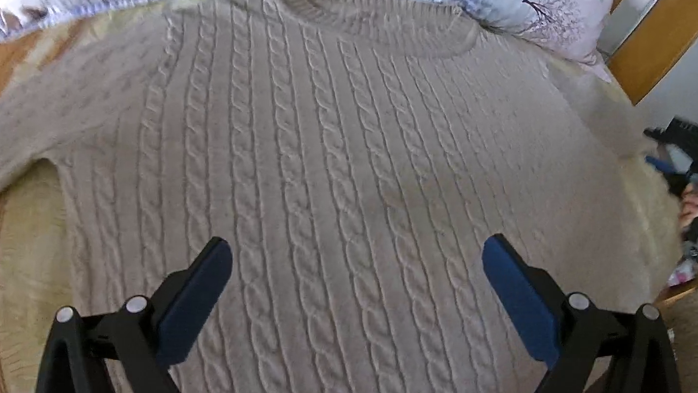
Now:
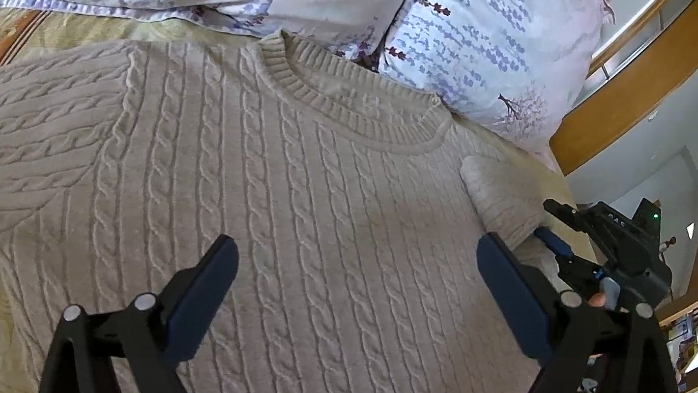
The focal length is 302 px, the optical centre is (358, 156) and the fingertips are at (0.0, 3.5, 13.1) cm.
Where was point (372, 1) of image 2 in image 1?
out of view
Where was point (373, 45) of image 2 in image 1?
out of view
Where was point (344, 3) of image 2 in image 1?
out of view
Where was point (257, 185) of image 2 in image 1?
[283, 87]
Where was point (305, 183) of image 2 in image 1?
[328, 81]
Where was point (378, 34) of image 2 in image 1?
out of view
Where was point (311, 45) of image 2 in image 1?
out of view
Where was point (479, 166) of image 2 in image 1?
[518, 71]
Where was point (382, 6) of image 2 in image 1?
out of view
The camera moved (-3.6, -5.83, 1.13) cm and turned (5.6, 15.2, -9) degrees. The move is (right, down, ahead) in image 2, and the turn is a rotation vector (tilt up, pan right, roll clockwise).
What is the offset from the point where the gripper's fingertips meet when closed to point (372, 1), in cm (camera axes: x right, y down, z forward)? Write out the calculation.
Match in image 1: out of view, so can't triangulate
Depth by eye ≈ 25.2 cm
Right of the camera ≈ 1.3 cm
Down from the camera ≈ -14.3 cm
From the fingertips = (right, down, depth) - fingertips = (1.3, -14.3, 25.2) - (0.0, 3.5, 13.1) = (1.3, -17.8, 12.1) cm
Would the fingertips close on that exact spot? no
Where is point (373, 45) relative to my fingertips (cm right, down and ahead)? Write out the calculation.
Match in image 1: out of view, so can't triangulate
Depth by eye ≈ 29.6 cm
Right of the camera ≈ 1.6 cm
Down from the camera ≈ -11.5 cm
From the fingertips = (right, down, depth) - fingertips = (1.6, -11.5, 29.6) - (0.0, 3.5, 13.1) = (1.6, -15.0, 16.5) cm
Would the fingertips close on that exact spot? no
